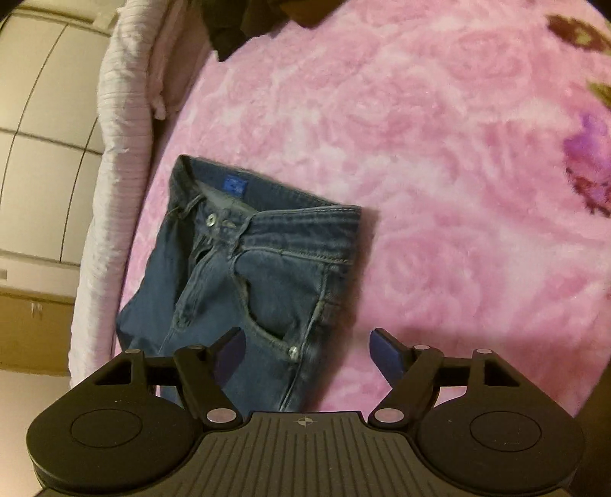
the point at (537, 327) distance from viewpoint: 112 millimeters.
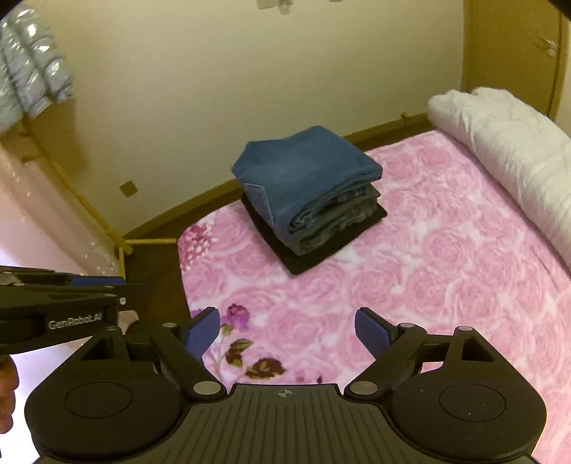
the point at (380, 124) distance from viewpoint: 1715 millimeters.
